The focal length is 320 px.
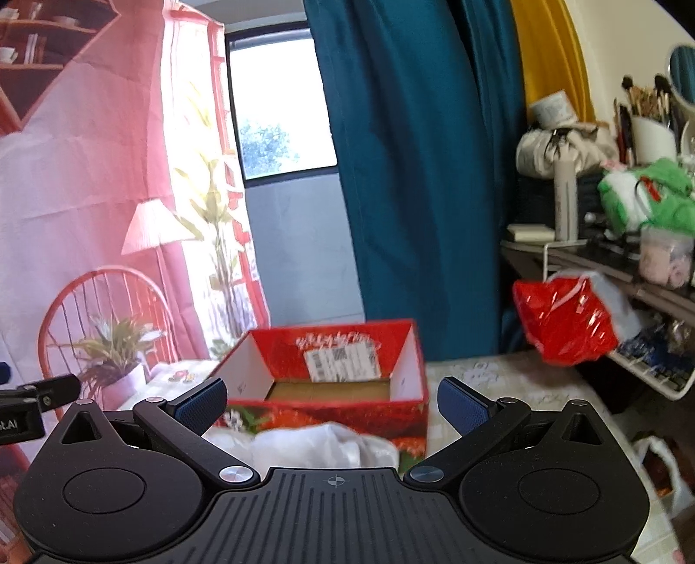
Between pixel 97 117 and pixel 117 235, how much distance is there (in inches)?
11.71

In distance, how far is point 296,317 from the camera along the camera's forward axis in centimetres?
230.3

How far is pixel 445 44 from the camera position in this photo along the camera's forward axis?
0.397m

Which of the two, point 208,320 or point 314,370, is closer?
point 314,370

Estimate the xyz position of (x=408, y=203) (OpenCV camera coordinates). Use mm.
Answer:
(132, -177, 548)

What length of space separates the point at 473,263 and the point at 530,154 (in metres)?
0.280

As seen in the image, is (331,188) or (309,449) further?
(331,188)

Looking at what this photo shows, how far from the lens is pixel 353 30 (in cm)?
45.0

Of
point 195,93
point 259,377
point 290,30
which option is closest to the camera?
point 259,377

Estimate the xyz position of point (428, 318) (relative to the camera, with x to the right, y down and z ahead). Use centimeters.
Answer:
(18.9, 3.0, 62.7)

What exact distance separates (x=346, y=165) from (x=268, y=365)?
0.409m

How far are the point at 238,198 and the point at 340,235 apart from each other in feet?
3.632

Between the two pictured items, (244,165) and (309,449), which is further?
(244,165)

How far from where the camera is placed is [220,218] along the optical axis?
1013 mm

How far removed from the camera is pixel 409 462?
1.214 ft

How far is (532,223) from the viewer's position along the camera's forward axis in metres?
0.588

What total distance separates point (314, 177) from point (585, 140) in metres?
1.788

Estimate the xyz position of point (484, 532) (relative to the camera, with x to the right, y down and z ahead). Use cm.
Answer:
(2.4, 3.7, 3.8)

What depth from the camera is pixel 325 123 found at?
2.004 meters

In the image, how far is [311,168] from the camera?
209.6cm

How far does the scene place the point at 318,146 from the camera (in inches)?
80.88

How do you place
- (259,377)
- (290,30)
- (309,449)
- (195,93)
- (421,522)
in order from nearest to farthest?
(421,522) < (309,449) < (259,377) < (195,93) < (290,30)

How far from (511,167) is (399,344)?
483 millimetres
